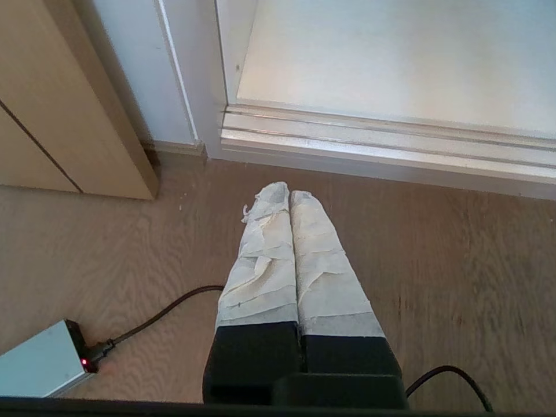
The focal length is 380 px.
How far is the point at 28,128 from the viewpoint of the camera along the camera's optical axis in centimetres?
54.3

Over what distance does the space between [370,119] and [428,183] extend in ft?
0.607

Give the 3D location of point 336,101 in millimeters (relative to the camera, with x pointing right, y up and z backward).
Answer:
(124, 230, -818)

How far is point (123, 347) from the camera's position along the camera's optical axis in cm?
63.3

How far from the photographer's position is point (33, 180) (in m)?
0.705

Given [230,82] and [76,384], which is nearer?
[76,384]

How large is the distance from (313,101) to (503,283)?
52.1 cm

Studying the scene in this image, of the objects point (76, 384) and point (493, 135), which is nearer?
point (76, 384)

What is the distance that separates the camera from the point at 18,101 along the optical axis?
0.487 meters

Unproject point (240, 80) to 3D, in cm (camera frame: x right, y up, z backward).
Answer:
(-8.4, 28.2, -82.6)

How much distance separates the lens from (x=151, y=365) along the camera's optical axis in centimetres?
62.4

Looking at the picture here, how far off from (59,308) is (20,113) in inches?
13.89

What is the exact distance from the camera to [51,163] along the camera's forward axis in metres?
0.637

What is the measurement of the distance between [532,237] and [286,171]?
51.5cm

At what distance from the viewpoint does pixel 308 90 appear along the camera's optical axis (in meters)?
0.828

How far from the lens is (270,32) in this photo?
2.932ft
